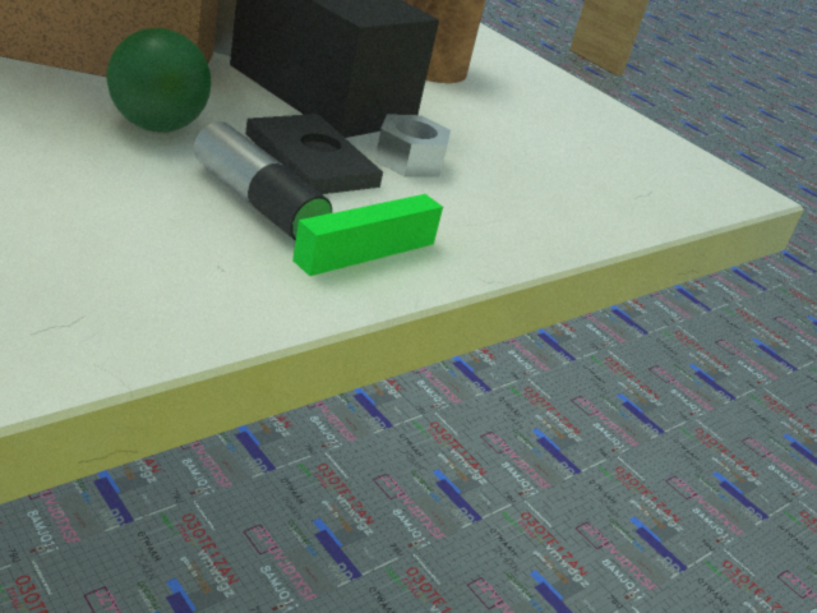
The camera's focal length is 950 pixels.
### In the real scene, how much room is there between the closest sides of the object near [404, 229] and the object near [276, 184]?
roughly 0.008 metres

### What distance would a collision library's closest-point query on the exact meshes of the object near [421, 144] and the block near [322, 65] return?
roughly 0.013 metres

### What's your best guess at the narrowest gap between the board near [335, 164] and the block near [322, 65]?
roughly 0.005 metres

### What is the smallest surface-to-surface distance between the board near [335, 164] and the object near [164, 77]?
roughly 0.021 metres

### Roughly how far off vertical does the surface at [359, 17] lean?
roughly 90°

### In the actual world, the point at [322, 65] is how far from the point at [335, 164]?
roughly 0.066 metres

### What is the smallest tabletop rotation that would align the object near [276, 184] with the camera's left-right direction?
roughly 47°

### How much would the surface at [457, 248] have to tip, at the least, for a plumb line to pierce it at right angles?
roughly 0°

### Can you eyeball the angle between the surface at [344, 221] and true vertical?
roughly 89°

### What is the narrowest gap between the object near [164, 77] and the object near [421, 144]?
roughly 0.079 metres

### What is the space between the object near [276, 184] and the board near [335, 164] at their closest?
roughly 0.013 metres

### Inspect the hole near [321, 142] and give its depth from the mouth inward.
roughly 0.004 metres

